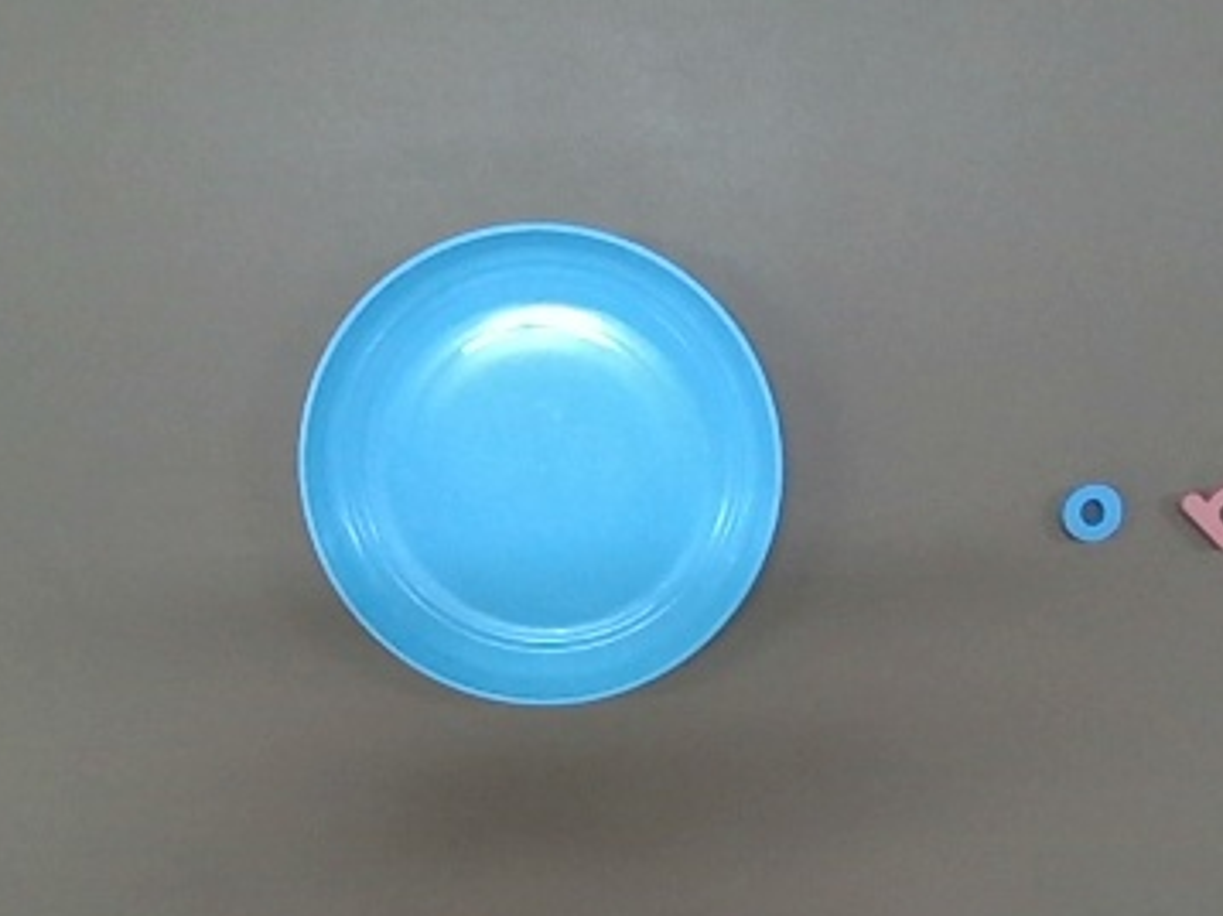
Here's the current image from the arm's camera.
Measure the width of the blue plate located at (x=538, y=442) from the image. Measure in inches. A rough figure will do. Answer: 8 inches.
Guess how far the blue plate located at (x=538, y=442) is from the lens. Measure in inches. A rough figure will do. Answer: 22 inches.
